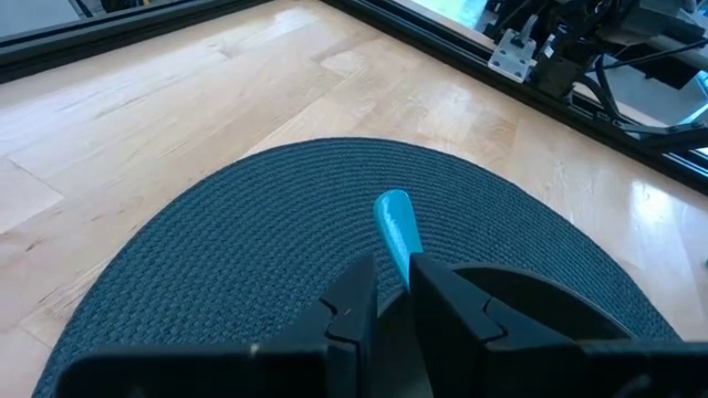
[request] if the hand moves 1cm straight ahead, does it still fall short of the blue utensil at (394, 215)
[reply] yes
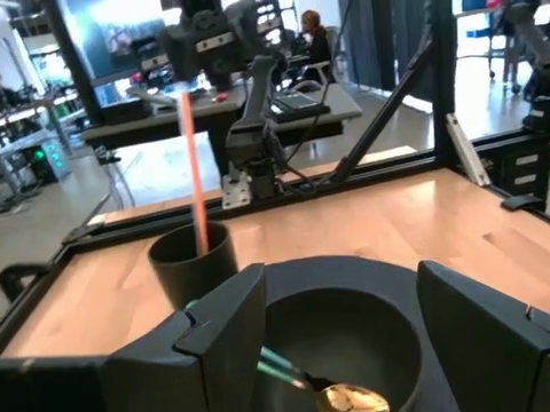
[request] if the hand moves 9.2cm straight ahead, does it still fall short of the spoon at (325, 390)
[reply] yes
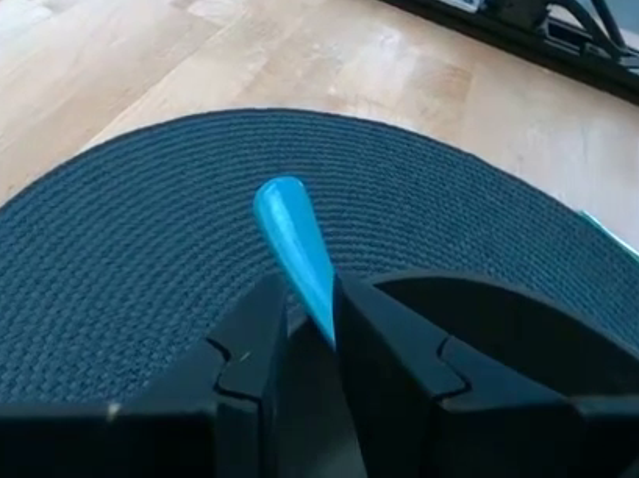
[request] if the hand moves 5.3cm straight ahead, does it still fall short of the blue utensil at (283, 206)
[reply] no
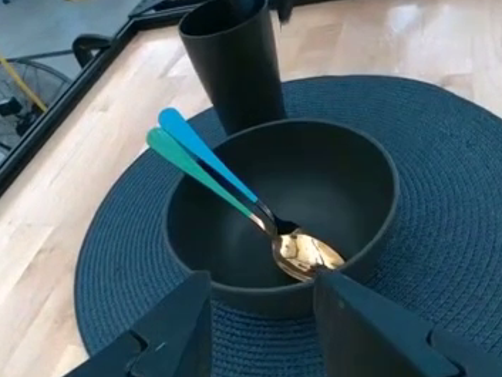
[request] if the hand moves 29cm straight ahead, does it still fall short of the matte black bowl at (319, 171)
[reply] no
